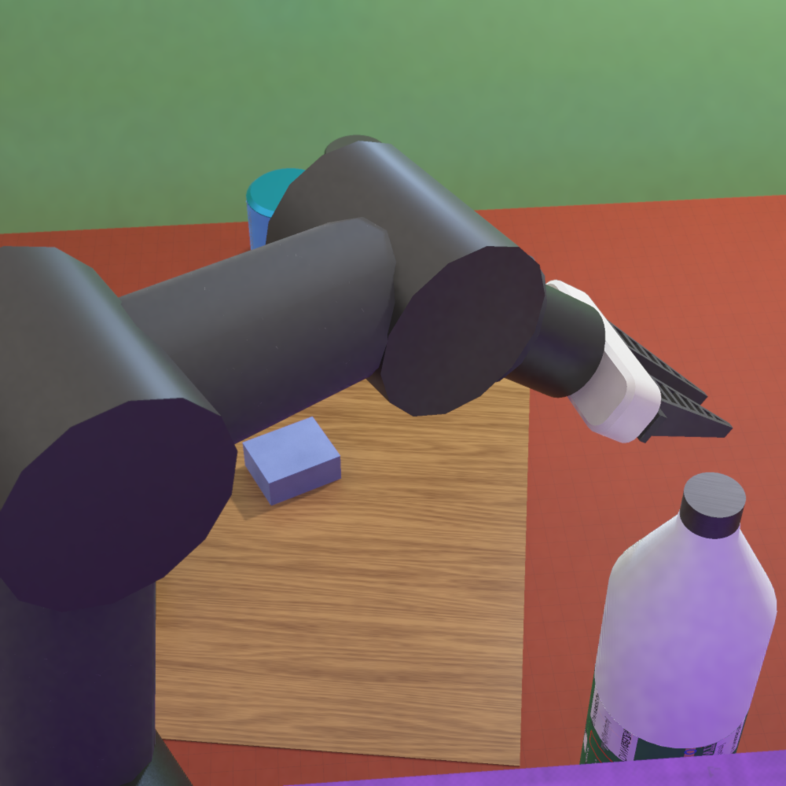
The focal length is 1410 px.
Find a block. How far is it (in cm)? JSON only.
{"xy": [291, 460], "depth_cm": 110.1}
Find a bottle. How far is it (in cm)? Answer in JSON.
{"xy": [681, 635], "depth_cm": 71.0}
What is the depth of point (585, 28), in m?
1.42
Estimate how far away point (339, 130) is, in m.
1.48
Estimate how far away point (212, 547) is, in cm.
107.1
